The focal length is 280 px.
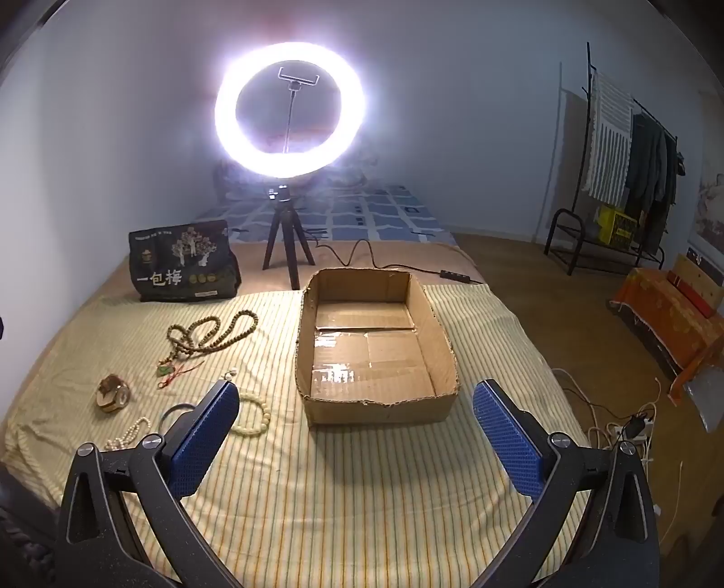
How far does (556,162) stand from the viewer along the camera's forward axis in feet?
4.999

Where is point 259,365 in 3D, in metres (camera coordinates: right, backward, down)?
(-0.134, -0.363, 0.090)

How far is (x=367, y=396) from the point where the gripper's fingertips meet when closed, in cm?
21.1

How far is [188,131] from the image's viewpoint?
0.834 m

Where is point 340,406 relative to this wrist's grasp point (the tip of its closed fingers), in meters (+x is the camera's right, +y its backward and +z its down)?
(-0.016, -0.124, 0.066)

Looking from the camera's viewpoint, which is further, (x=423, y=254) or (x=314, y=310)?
(x=423, y=254)

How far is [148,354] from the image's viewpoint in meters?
0.353

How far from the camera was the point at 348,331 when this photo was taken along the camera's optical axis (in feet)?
1.401

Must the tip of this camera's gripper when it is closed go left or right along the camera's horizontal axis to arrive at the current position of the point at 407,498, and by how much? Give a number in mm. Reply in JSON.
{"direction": "right", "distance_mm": 49}

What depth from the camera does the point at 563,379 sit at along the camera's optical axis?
2.457 ft

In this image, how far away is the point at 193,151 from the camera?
0.925 m

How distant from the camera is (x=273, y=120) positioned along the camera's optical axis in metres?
0.404

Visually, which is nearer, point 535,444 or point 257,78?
point 535,444

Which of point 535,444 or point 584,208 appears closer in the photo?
point 535,444

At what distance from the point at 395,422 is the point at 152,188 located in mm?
995

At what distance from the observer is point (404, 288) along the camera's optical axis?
0.485 meters

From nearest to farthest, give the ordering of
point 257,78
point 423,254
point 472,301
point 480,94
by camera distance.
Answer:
point 257,78 → point 472,301 → point 423,254 → point 480,94

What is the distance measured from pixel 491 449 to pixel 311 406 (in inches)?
8.34

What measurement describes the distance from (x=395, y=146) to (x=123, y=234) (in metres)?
1.572

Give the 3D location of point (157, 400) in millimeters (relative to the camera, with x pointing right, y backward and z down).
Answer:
(-271, -290, 136)

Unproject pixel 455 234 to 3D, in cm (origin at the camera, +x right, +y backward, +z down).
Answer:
(71.2, -186.6, -47.2)

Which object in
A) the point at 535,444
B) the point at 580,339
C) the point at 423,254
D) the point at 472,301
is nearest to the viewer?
the point at 535,444

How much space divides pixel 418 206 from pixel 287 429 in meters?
1.169

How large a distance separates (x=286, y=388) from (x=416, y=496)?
20.4cm

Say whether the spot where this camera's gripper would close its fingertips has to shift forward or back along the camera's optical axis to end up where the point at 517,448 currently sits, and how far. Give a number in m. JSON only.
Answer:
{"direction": "back", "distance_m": 0.063}

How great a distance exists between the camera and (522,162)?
157.0cm

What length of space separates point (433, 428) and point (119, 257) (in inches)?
34.94
